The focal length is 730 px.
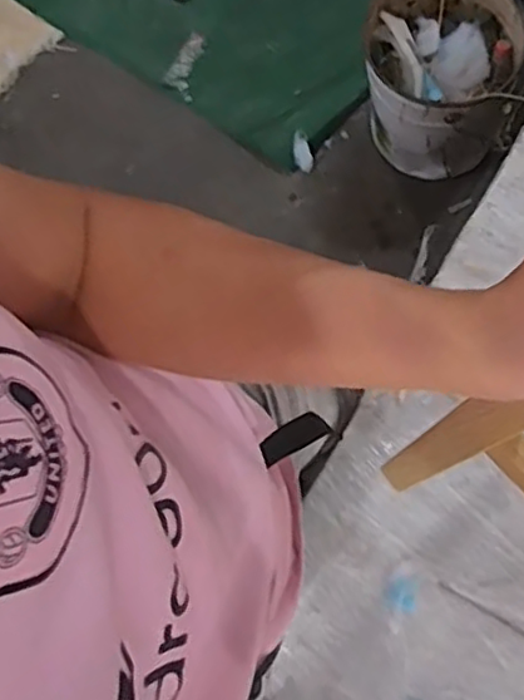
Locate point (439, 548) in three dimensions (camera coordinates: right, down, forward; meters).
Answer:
(0.193, 0.208, 0.787)

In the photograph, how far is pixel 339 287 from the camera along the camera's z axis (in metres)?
0.28

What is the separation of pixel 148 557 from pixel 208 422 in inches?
4.86

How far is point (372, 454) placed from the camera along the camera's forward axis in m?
0.82

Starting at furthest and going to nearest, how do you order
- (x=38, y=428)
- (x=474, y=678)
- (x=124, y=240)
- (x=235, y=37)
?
(x=235, y=37) → (x=474, y=678) → (x=124, y=240) → (x=38, y=428)

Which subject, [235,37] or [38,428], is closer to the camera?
[38,428]

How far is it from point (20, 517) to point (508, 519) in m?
0.65

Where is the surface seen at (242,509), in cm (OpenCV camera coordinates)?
(-0.8, 9.0, 44.6)

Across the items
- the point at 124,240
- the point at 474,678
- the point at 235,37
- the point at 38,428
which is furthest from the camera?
the point at 235,37

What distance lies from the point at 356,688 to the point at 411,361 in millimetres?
621

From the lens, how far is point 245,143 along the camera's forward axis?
157.0 cm

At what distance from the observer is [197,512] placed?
0.41 meters

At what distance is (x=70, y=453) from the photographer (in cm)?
25.3

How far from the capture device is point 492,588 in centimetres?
77.0

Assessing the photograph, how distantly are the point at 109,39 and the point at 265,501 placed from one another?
5.399ft

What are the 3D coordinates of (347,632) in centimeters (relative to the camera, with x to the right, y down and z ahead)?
(9.5, 28.8, 79.3)

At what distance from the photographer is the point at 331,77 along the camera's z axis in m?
1.51

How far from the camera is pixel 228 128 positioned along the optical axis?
1.57 metres

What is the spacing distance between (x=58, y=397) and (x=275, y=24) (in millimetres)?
1528

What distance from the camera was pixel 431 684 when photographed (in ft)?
2.52

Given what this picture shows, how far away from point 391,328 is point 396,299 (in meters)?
0.01

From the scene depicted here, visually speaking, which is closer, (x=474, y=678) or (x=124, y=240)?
(x=124, y=240)
